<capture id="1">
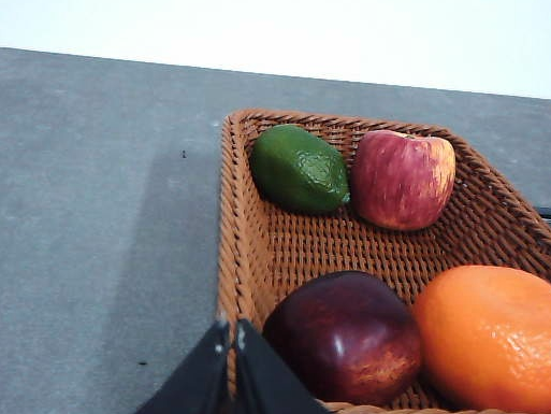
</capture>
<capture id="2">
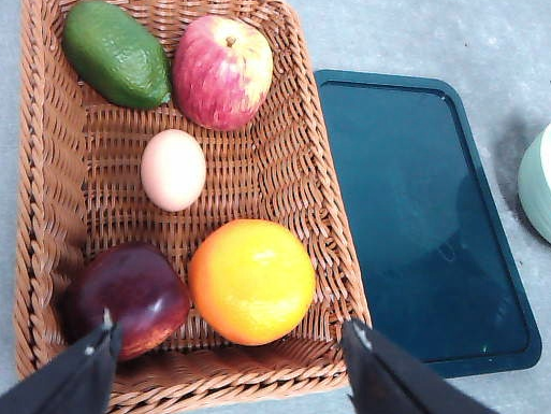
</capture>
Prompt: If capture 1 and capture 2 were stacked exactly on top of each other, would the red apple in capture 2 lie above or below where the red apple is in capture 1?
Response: above

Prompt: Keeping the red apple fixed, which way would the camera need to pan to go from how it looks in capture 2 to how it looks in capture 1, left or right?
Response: left

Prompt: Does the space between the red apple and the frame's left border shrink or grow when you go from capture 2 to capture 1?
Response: grow

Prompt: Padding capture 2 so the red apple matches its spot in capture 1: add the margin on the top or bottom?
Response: top

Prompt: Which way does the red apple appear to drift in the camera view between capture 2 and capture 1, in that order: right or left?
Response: right

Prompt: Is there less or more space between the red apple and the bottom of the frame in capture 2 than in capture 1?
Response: more

